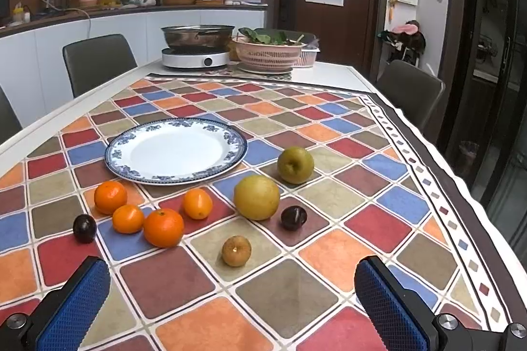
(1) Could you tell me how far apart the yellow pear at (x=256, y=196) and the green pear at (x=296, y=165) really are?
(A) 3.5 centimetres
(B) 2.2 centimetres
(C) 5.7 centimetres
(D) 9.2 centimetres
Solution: D
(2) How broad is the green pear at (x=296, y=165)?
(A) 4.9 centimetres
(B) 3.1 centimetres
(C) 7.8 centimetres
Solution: A
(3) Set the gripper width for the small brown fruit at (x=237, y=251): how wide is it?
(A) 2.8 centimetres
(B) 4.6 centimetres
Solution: A
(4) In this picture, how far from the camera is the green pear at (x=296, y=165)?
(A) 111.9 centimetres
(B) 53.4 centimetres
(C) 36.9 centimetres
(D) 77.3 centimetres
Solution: C
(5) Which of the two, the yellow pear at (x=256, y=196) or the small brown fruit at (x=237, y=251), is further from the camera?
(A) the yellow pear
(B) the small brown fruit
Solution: A
